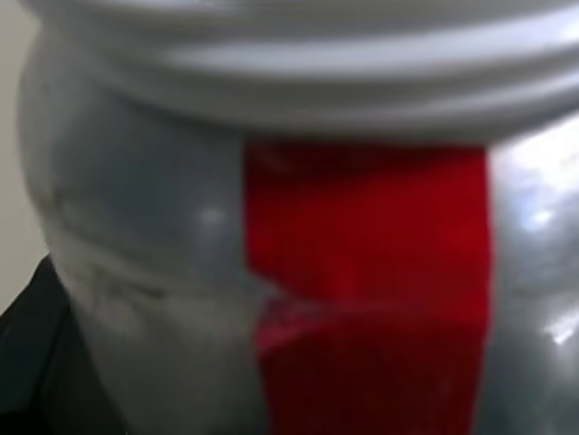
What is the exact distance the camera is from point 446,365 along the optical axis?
0.061m

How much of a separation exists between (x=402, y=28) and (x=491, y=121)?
1.1 cm

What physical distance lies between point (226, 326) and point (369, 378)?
1.3 centimetres

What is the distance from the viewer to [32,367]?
83 mm

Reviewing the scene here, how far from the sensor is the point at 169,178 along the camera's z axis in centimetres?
6.2

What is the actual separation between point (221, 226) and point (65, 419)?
3.8 centimetres

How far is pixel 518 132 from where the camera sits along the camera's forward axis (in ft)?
0.197

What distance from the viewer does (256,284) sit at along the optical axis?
60mm

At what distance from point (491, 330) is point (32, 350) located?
2.09 inches

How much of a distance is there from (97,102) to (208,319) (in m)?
0.021

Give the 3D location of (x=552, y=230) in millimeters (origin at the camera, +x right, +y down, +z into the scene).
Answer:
(22, 1, 59)

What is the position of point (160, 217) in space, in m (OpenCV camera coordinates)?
(-0.011, 0.000, 0.062)

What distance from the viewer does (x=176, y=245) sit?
0.062m

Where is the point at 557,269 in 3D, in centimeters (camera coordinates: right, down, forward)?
(2.2, 0.4, 6.0)

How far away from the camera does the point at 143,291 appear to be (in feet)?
0.213

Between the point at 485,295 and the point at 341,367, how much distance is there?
13mm

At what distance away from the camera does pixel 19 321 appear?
0.292 feet

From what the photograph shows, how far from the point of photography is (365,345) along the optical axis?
2.35 inches
